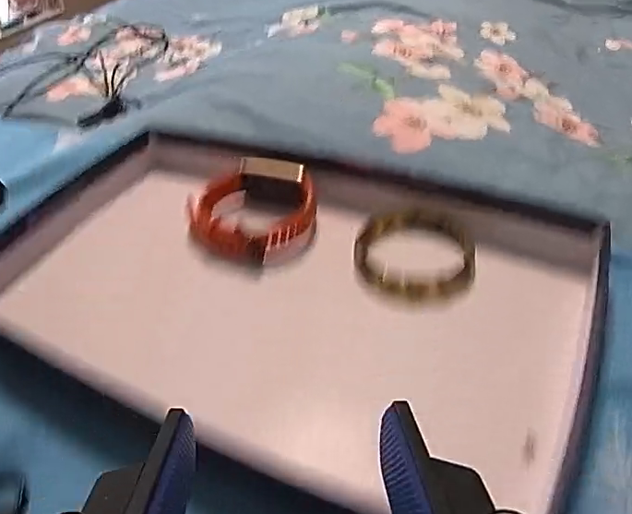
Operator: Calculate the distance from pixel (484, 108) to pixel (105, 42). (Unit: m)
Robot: 0.79 m
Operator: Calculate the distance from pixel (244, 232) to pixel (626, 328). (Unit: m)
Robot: 0.20 m
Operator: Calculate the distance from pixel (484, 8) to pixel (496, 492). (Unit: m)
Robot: 0.93 m
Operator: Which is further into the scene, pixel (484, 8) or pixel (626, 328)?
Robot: Pixel (484, 8)
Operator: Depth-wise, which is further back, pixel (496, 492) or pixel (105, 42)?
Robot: Pixel (105, 42)
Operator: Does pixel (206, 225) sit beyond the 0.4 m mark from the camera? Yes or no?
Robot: No
